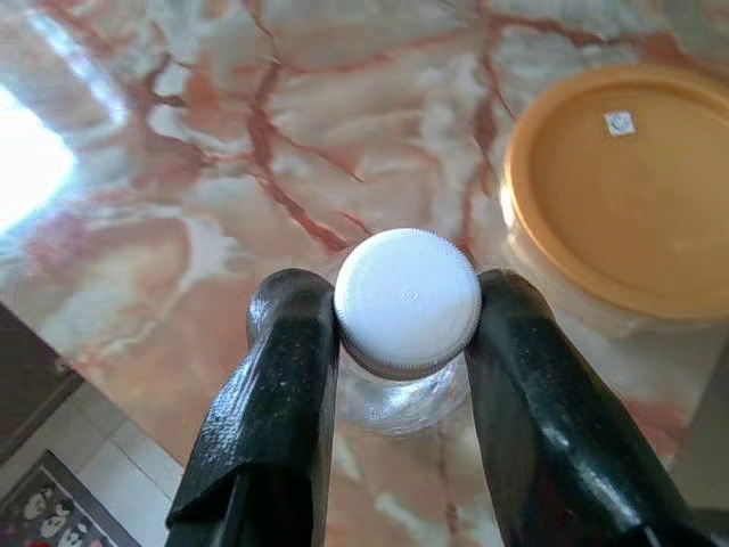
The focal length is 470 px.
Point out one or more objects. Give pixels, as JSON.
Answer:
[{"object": "small water bottle", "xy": [407, 302]}]

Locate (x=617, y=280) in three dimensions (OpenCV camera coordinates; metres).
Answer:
(0.092, 0.004, 0.171)

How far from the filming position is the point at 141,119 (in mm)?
296

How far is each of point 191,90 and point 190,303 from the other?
0.149m

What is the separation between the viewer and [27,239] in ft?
0.880

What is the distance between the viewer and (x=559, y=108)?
0.663 ft

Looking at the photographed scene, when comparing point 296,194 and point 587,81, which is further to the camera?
point 296,194

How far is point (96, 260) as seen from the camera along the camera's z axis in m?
0.258

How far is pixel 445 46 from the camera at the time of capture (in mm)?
299

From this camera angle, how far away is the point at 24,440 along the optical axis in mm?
951

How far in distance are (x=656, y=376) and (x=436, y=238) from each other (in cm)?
17.1

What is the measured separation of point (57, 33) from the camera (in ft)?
1.109

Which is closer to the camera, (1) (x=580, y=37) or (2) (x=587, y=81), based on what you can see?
(2) (x=587, y=81)

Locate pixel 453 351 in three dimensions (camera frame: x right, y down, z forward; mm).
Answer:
(15, 15, 83)

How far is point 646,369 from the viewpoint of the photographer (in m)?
0.208

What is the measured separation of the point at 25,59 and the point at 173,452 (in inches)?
11.99

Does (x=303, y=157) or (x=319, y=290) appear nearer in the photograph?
(x=319, y=290)

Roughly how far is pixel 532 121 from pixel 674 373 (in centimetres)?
12.9
